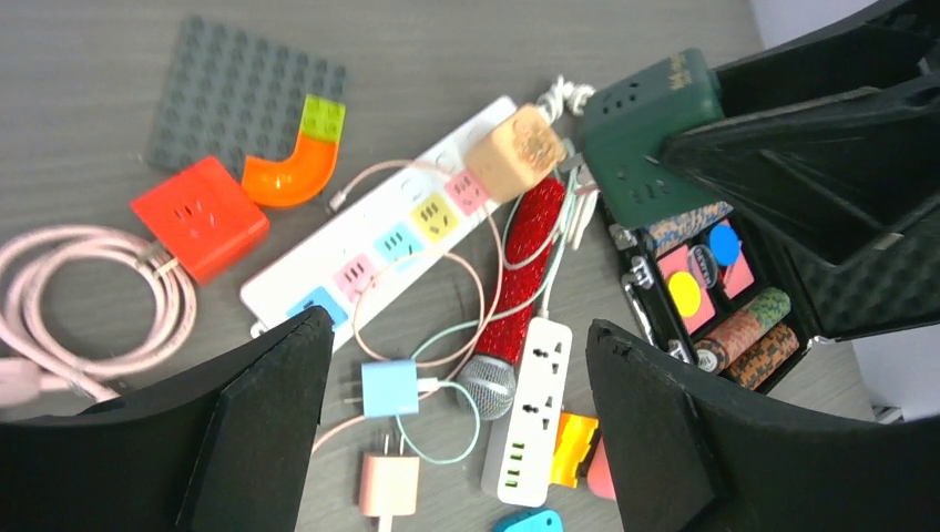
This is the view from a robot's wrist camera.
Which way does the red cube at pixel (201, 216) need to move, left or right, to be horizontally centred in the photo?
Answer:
right
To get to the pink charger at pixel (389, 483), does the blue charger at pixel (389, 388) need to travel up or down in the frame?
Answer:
down
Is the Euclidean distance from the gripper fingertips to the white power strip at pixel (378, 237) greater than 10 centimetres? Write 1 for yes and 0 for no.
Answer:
1
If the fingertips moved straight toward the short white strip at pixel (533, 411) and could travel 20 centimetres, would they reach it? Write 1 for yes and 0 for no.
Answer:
0
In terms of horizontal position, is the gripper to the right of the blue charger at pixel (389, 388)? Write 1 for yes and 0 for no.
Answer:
1
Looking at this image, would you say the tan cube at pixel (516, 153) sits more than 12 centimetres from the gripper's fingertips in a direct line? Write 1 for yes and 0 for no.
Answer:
1
